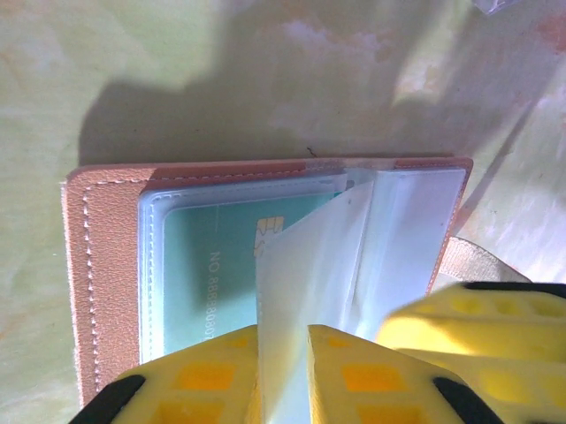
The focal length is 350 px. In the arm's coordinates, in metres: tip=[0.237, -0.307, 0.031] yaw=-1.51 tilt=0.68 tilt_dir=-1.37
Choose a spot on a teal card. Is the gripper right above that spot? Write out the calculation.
Teal card: pixel (222, 256)
Where the gripper would land: (287, 320)
Offset right in the picture ≈ -0.012 m
Offset up in the picture ≈ 0.020 m
Picture right, in the arm's axes = (cos(yaw), sin(yaw)) = (cos(-1.51), sin(-1.51)) = (0.061, -0.998)
Picture up, in the arm's axes = (-sin(yaw), cos(yaw)) = (0.998, 0.061)
Move = offset right · picture right + offset up · picture up = -0.012 · (0.061, -0.998) + 0.020 · (0.998, 0.061) = (0.019, 0.013) m
Goal = tip + move = (0.237, -0.307) + (0.019, 0.013) = (0.256, -0.294) m
Distance to move = √(0.019² + 0.013²) = 0.023 m
Lined up (within 0.02 m)? 0.023 ≥ 0.02, so no
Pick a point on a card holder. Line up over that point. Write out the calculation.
Card holder: pixel (98, 256)
Where the gripper would land: (287, 320)
Offset right in the picture ≈ -0.038 m
Offset up in the picture ≈ 0.027 m
Picture right, in the arm's axes = (cos(yaw), sin(yaw)) = (cos(-1.51), sin(-1.51)) = (0.061, -0.998)
Picture up, in the arm's axes = (-sin(yaw), cos(yaw)) = (0.998, 0.061)
Move = offset right · picture right + offset up · picture up = -0.038 · (0.061, -0.998) + 0.027 · (0.998, 0.061) = (0.025, 0.040) m
Goal = tip + move = (0.237, -0.307) + (0.025, 0.040) = (0.262, -0.267) m
Distance to move = √(0.025² + 0.040²) = 0.047 m
Lined up to begin with (within 0.02 m)? 0.047 ≥ 0.02, so no
